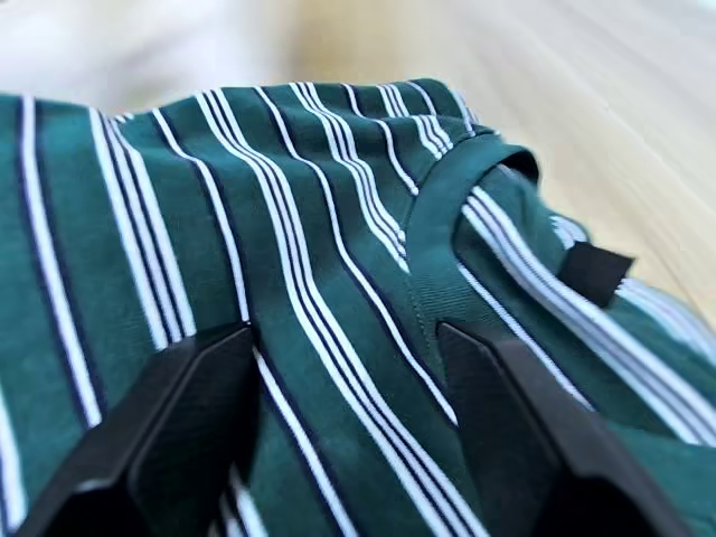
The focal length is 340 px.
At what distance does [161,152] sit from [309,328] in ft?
0.231

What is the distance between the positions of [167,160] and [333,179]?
5.4cm

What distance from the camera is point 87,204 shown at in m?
0.086

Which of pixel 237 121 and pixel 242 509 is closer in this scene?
pixel 242 509

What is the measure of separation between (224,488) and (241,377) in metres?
0.024

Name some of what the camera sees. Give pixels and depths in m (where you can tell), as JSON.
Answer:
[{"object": "small black tag", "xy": [593, 271]}, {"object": "collar", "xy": [444, 194], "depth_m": 0.134}]

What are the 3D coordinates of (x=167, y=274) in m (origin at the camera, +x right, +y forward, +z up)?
(-0.049, 0.089, 0.004)

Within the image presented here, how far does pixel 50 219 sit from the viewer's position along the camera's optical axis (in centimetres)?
8.2

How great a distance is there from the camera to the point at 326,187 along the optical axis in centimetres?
12.2

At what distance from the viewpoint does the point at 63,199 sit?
84 millimetres

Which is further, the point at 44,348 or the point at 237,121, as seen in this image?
the point at 237,121

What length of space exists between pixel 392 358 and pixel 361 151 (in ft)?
0.284

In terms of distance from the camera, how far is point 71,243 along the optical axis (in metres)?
0.082

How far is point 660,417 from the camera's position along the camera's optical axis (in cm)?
9.6

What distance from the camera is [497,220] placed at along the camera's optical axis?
4.72 inches

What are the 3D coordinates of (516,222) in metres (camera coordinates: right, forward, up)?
(0.057, 0.121, 0.024)

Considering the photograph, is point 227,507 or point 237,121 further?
point 237,121

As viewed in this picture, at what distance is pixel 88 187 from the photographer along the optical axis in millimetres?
88
